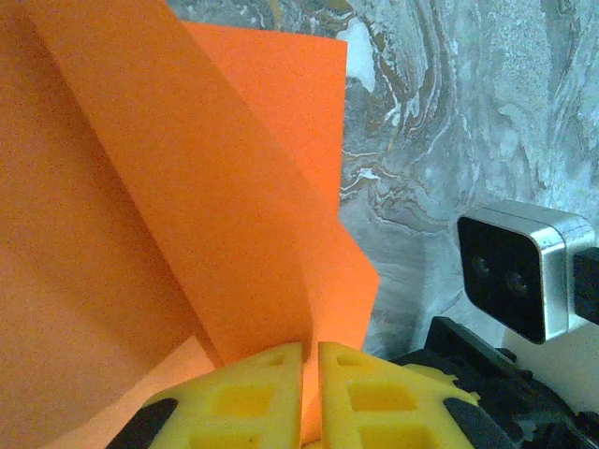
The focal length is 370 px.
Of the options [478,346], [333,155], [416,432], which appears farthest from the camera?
[478,346]

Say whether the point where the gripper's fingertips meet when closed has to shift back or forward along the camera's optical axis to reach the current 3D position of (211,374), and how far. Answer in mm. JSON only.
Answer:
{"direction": "back", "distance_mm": 20}

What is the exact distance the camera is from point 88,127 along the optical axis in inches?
2.76

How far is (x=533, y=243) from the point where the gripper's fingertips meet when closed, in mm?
80

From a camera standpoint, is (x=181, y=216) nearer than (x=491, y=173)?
Yes

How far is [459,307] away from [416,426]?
17.0 cm

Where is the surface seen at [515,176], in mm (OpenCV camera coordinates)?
(125, -29, 217)

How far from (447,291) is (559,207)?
0.178m

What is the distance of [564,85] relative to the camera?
23.4 centimetres

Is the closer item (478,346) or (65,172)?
(65,172)

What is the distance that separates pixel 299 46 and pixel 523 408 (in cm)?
13.4

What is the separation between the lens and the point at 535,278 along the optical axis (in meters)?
0.118

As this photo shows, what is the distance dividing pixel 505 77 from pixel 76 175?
0.187 m

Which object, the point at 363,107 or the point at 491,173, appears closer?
the point at 363,107

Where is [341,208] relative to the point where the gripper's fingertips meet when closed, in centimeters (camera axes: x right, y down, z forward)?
(1.1, -4.1, 2.8)

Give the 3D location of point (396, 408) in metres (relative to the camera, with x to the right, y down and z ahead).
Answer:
(0.018, 0.036, 0.072)

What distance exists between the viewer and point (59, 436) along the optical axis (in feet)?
0.256

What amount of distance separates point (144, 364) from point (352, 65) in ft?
0.318

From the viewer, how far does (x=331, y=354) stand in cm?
8.1

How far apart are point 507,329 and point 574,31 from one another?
0.618 feet

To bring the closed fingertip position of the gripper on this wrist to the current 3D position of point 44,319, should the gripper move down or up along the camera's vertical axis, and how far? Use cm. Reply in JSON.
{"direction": "up", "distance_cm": 1.7}

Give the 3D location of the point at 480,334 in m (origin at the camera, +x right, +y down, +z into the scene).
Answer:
(0.121, 0.075, 0.250)

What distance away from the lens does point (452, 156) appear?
160 mm

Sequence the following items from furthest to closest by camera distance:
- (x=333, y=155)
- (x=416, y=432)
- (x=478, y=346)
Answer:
(x=478, y=346) → (x=333, y=155) → (x=416, y=432)

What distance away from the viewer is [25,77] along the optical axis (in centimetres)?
6.1

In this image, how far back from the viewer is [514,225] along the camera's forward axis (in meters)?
0.124

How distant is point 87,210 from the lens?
68 millimetres
